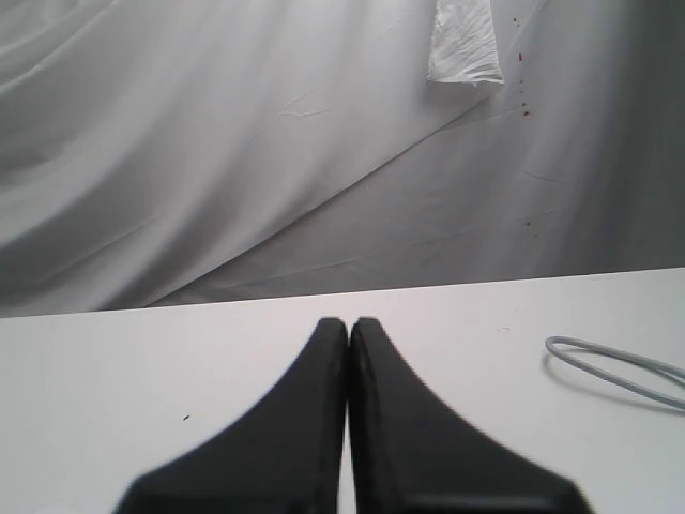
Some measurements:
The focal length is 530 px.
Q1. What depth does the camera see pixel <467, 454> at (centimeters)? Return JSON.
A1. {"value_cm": 6.4}

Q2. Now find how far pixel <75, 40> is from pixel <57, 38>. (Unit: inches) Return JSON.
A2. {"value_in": 2.1}

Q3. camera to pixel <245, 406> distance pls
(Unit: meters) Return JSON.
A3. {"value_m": 0.529}

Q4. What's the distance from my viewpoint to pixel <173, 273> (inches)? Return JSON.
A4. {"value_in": 52.8}

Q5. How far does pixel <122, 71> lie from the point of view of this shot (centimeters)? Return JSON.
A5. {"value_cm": 118.2}

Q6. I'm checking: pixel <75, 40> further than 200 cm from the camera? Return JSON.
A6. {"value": false}

